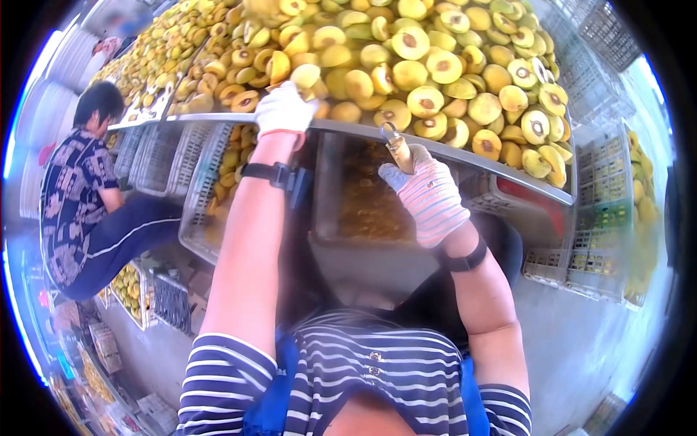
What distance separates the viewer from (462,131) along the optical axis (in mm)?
345

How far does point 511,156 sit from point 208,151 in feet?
2.914

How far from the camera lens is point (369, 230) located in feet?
2.481

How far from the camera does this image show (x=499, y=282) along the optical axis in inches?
9.73

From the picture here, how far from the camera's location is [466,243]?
0.255m

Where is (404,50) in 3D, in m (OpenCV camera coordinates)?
(0.117, -0.308, 0.317)

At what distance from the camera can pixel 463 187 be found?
0.760m

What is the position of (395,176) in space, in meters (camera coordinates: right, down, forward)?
(0.071, -0.052, 0.287)

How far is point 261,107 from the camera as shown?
0.336 meters

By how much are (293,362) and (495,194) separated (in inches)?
24.43

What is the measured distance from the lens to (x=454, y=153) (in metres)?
0.347

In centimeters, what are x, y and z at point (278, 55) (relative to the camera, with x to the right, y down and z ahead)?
(-13.1, -33.2, 35.9)

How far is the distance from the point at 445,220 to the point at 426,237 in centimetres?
3.4

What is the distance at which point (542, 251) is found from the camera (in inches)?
23.65

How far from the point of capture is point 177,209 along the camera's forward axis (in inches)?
24.24
